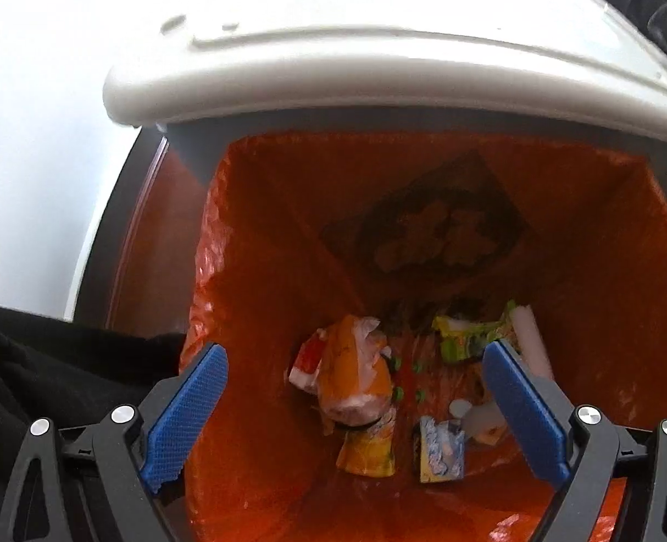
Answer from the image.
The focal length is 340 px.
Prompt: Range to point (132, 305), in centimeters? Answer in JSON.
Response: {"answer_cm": 49.1}

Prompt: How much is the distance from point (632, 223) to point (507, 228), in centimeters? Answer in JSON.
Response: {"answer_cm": 12.9}

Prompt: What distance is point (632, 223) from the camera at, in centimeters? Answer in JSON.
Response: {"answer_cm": 21.7}

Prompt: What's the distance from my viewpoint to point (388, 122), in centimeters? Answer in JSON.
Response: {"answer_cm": 20.7}

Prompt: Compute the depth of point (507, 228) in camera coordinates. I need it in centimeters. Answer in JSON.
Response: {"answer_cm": 28.4}

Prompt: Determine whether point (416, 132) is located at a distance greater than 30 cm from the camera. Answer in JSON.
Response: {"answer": false}

